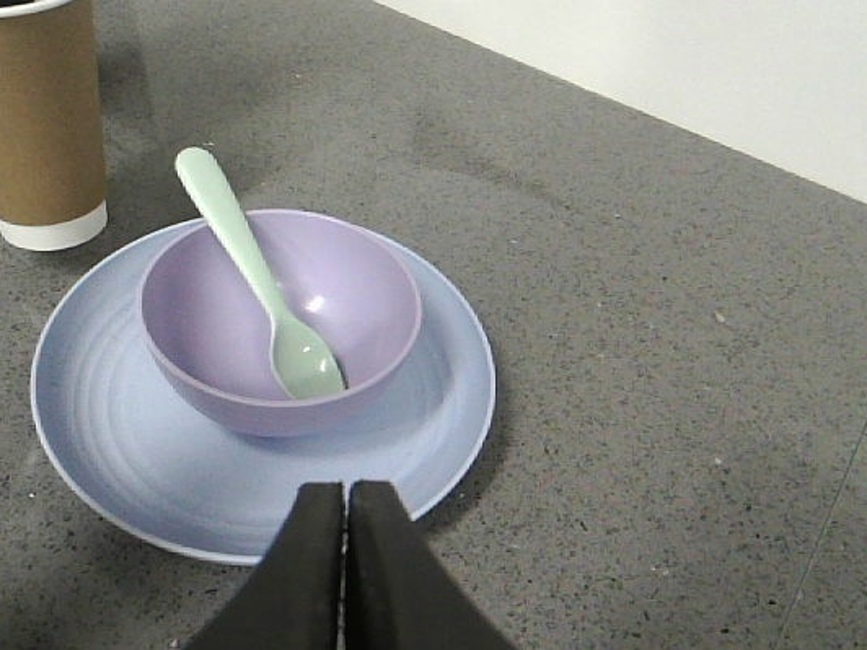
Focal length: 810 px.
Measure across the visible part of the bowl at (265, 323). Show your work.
Real size ≈ 12.4 cm
Edge pixels: (142, 323), (419, 323)
Size in pixels = 419 − 142 = 277 px
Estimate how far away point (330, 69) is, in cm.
64.5
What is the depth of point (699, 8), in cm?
57.4
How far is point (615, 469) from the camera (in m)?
0.390
